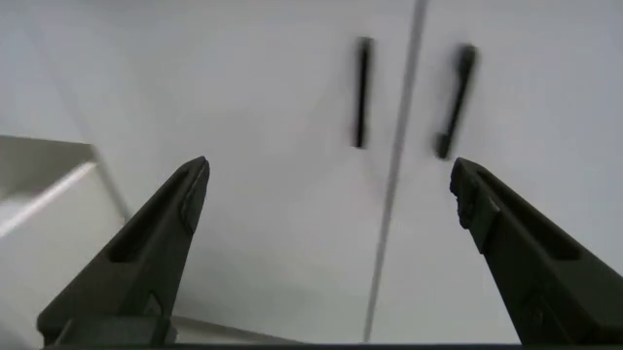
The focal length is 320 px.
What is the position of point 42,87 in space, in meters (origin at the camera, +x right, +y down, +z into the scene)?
(-0.308, -0.100, 0.363)

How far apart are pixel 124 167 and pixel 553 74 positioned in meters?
0.486

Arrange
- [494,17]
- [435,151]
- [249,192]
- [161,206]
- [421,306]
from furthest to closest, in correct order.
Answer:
[421,306] → [249,192] → [435,151] → [494,17] → [161,206]

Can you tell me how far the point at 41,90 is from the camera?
0.366m

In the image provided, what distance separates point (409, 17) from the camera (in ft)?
0.839

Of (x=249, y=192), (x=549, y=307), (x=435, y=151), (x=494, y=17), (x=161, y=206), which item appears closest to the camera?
(x=549, y=307)

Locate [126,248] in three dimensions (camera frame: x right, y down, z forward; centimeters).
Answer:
(-4.6, 1.9, 8.0)

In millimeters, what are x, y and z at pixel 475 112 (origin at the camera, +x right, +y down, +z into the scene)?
(156, -59, 297)

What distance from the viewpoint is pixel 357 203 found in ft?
1.293

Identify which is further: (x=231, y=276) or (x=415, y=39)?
(x=231, y=276)

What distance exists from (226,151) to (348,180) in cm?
14.8

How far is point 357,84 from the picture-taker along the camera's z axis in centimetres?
29.7

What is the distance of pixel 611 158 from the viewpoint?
0.304 m

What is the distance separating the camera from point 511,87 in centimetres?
27.7

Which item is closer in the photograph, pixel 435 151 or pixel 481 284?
pixel 435 151

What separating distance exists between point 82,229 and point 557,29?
0.584 metres

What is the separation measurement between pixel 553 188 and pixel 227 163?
14.38 inches

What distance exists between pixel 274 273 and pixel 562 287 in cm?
48.5

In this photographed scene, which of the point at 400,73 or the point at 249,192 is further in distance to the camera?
the point at 249,192

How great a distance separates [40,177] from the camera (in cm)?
61.7

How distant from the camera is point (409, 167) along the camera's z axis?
34.9 cm

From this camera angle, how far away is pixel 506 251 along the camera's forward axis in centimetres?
9.0

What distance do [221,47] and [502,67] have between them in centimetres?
24.9
